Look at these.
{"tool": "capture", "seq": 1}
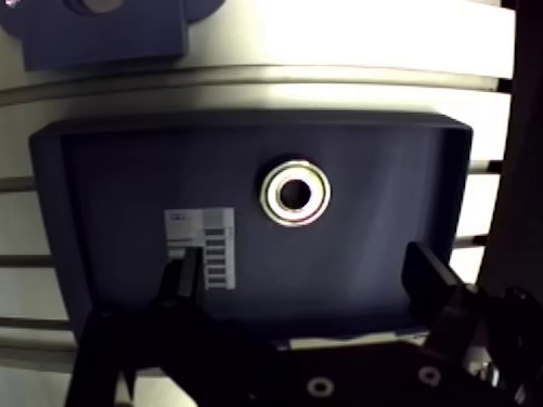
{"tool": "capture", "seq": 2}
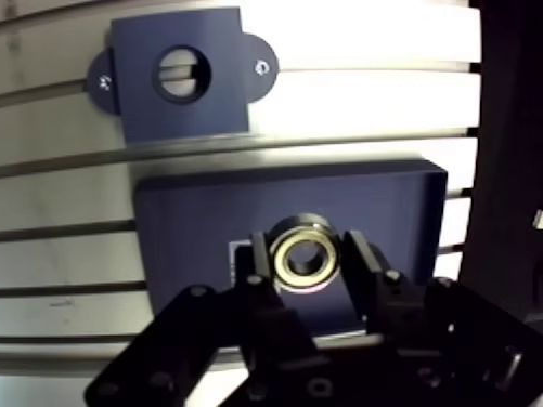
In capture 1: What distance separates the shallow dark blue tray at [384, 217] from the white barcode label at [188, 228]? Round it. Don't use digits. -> Eleven centimetres.
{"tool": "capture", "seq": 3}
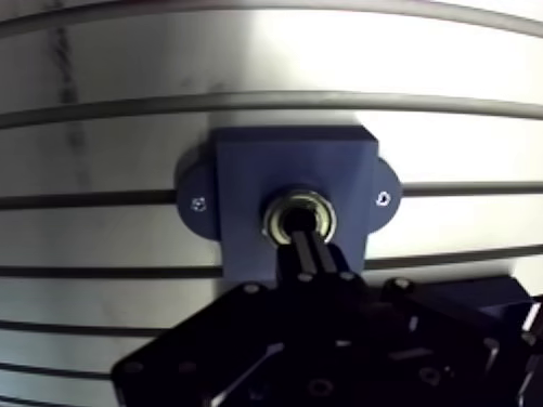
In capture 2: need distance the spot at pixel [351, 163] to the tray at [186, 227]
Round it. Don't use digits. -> Twelve centimetres.
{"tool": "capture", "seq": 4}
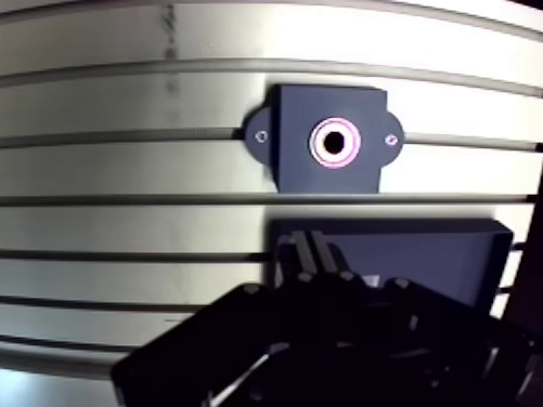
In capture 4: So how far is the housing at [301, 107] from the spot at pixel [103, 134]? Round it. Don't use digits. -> Fifteen centimetres.
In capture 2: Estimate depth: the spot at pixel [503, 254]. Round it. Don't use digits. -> One hundred fifty-three centimetres.
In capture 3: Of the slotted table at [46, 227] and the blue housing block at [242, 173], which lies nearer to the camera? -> The blue housing block.
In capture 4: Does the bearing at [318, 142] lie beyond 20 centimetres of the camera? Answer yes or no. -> Yes.
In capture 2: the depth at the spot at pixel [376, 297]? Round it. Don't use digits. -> Thirteen centimetres.
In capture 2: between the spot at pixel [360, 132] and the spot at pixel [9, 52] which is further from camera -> The spot at pixel [360, 132].
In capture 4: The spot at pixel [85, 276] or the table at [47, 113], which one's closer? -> The table at [47, 113].
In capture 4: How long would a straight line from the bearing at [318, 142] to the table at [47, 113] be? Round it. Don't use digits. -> Twenty centimetres.
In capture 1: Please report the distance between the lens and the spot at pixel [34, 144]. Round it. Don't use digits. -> Sixteen centimetres.
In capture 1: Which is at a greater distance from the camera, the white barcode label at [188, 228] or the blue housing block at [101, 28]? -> The white barcode label.
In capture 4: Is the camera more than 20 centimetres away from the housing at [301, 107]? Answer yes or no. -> Yes.
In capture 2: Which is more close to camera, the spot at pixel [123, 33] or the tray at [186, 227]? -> The spot at pixel [123, 33].
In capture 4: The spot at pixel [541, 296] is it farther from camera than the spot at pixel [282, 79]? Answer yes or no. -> Yes.
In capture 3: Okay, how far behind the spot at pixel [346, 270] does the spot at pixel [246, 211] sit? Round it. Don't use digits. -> Four centimetres.
